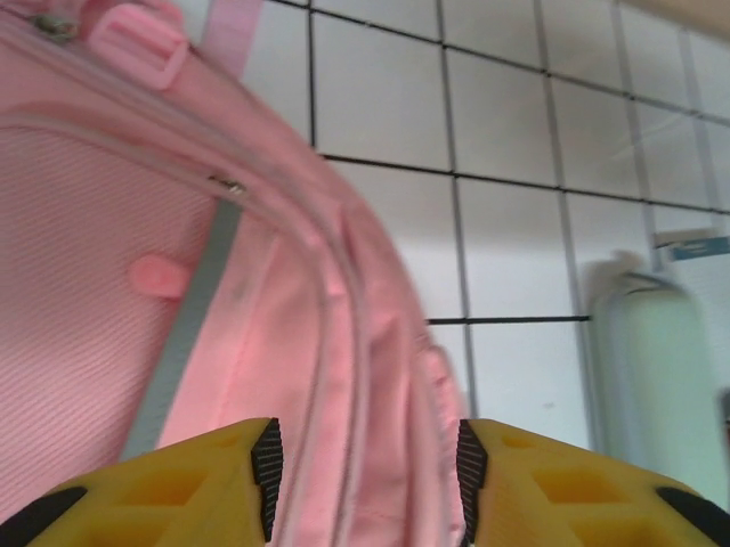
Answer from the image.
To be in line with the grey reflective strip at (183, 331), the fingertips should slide 6.7 centimetres to the left.
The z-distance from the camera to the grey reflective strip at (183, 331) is 16.2 centimetres.
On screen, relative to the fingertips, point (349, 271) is higher.
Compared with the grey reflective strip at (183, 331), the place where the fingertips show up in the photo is lower.
